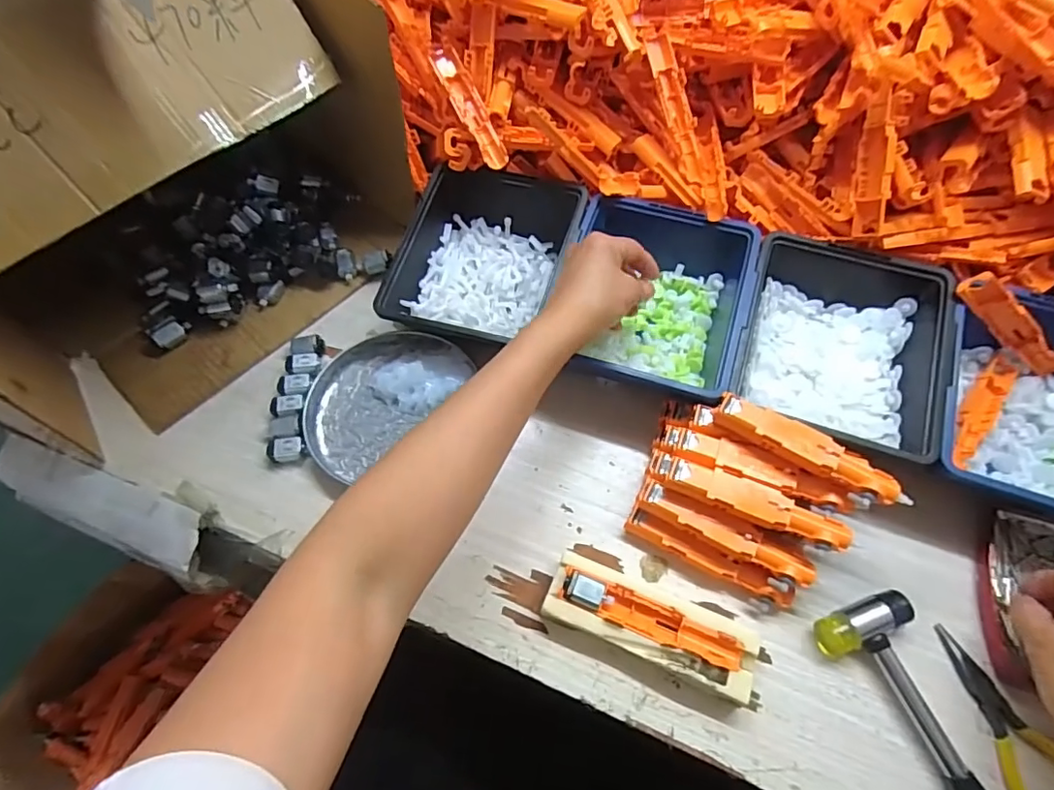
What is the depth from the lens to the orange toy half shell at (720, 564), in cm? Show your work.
Opposite edges: (626, 521), (793, 602)
Real size across the line of sight ≈ 13.0 cm
Size in the image = √((793 − 626)² + (602 − 521)²) = 186 px
Focal length ≈ 550 px
Distance from the camera = focal length × real size / size in the image = 550 × 13.0 / 186 = 38.4 cm
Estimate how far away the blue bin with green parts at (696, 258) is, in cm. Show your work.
Opposite edges: (678, 208), (640, 383)
Real size across the line of sight ≈ 15.1 cm
Size in the image = √((678 − 640)² + (383 − 208)²) = 179 px
Distance from the camera = focal length × real size / size in the image = 550 × 15.1 / 179 = 46.4 cm
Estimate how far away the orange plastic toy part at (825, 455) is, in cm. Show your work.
Opposite edges: (719, 404), (912, 504)
Real size across the line of sight ≈ 14.4 cm
Size in the image = √((912 − 719)² + (504 − 404)²) = 217 px
Distance from the camera = focal length × real size / size in the image = 550 × 14.4 / 217 = 36.5 cm
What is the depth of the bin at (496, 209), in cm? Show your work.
Opposite edges: (517, 174), (439, 334)
Real size across the line of sight ≈ 15.8 cm
Size in the image = √((517 − 439)² + (334 − 174)²) = 178 px
Distance from the camera = focal length × real size / size in the image = 550 × 15.8 / 178 = 48.8 cm
